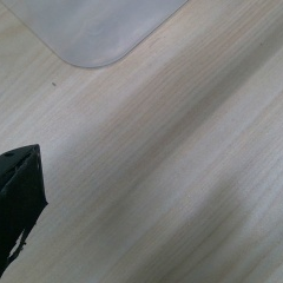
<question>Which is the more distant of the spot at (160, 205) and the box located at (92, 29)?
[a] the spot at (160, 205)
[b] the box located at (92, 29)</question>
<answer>[b] the box located at (92, 29)</answer>
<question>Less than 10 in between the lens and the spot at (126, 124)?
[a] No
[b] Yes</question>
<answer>[b] Yes</answer>
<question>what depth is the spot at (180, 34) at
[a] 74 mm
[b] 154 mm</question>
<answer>[b] 154 mm</answer>
